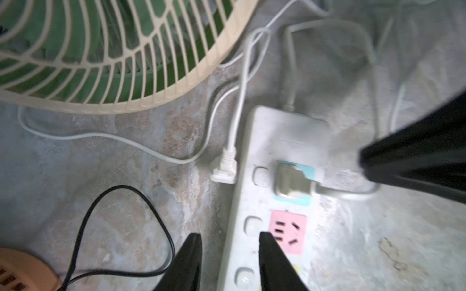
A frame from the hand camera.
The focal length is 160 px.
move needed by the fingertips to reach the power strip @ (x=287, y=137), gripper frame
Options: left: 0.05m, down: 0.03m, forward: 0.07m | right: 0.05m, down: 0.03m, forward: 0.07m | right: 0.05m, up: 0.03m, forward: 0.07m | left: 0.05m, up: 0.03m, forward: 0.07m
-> right: 0.05m, up: 0.03m, forward: 0.07m
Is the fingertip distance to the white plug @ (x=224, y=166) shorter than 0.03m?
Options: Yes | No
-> No
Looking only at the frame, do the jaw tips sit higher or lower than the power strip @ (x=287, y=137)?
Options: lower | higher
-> lower
